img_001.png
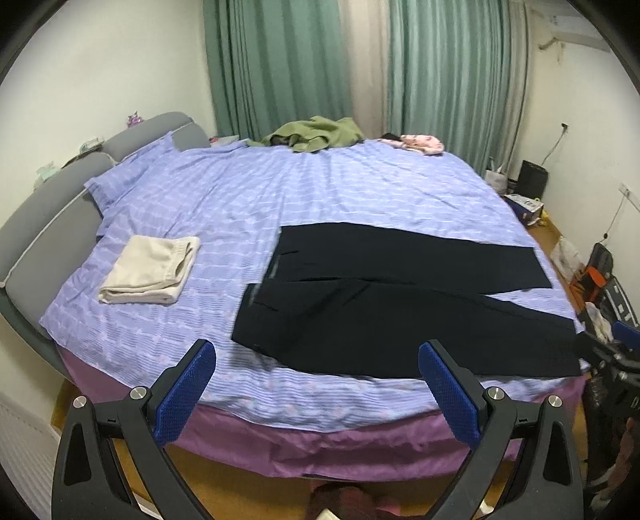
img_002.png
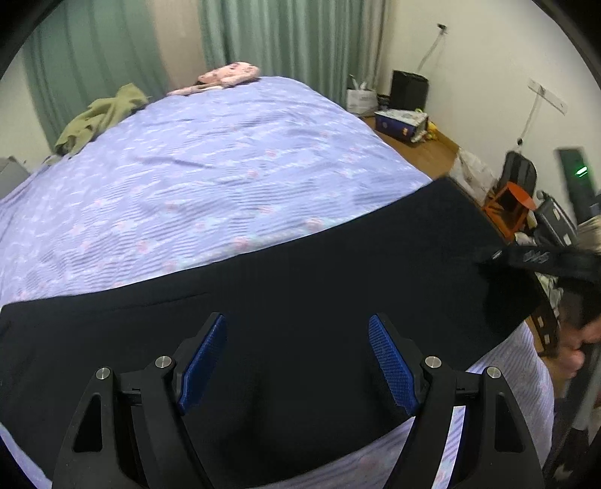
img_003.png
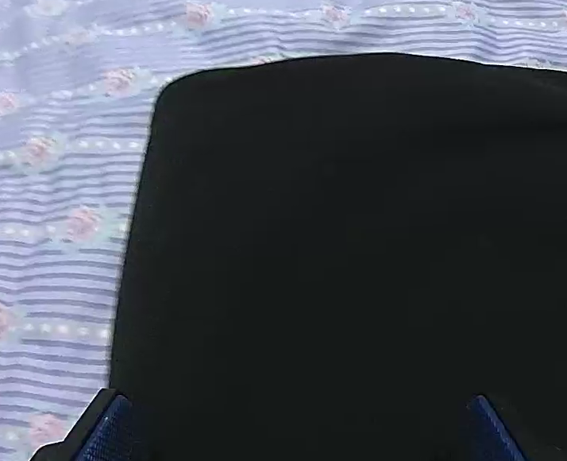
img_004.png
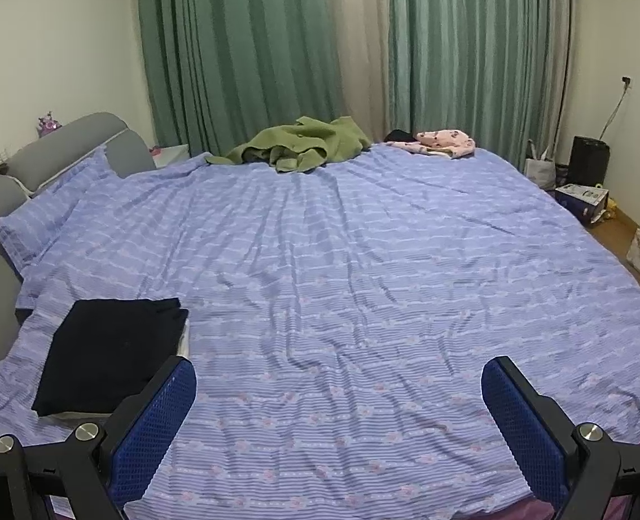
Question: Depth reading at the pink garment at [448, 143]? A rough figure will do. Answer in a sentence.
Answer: Seen from the camera, the pink garment at [448, 143] lies at a depth of 1.58 m.

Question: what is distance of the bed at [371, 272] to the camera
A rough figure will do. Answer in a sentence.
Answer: Measured from the camera, the bed at [371, 272] is 0.83 m away.

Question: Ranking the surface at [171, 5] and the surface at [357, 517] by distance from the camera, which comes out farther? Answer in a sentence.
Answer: Checking the surface at [171, 5] against the surface at [357, 517], the farther from the camera turns out to be the surface at [171, 5].

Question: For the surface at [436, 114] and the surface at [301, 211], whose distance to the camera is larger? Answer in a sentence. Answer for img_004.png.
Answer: Of the surface at [436, 114] and the surface at [301, 211], the one with the larger depth is the surface at [436, 114].

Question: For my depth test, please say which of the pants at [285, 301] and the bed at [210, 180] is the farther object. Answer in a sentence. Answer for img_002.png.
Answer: Comparing the bed at [210, 180] and the pants at [285, 301], the more distant object is the bed.

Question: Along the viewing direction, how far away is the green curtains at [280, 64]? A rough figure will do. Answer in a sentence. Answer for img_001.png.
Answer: Looking through the camera, the green curtains at [280, 64] are about 1.69 m away.

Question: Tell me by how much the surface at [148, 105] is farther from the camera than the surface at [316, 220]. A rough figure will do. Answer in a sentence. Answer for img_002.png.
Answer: The range offset of the surface at [148, 105] beyond the surface at [316, 220] is 0.48 m.

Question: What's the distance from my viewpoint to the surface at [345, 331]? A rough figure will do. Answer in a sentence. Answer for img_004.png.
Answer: By my estimate, the surface at [345, 331] is 0.69 m from the camera.

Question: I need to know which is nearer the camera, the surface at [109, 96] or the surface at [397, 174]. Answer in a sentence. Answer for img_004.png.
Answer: Looking at the surface at [109, 96] and the surface at [397, 174], what sits nearer the lens is the surface at [397, 174].

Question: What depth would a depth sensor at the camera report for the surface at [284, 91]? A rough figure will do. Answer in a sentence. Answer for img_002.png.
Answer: The depth of the surface at [284, 91] is 0.67 m.

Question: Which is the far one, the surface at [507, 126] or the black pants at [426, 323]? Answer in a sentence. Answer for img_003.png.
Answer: In terms of distance to the camera, between the surface at [507, 126] and the black pants at [426, 323] the larger belongs to the surface at [507, 126].

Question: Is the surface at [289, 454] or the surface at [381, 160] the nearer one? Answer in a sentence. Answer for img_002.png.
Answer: For the surface at [289, 454] versus the surface at [381, 160], closer to the camera is the surface at [289, 454].

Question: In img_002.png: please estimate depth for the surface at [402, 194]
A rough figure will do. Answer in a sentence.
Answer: The estimated depth of the surface at [402, 194] from the camera is 0.32 m.

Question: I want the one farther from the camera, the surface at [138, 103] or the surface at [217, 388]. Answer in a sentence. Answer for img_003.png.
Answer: Between the surface at [217, 388] and the surface at [138, 103], the one that lies farther from the camera is the surface at [138, 103].

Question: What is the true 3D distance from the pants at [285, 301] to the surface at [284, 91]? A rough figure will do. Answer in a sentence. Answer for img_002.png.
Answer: distance from the pants at [285, 301] to the surface at [284, 91] is roughly 0.78 m

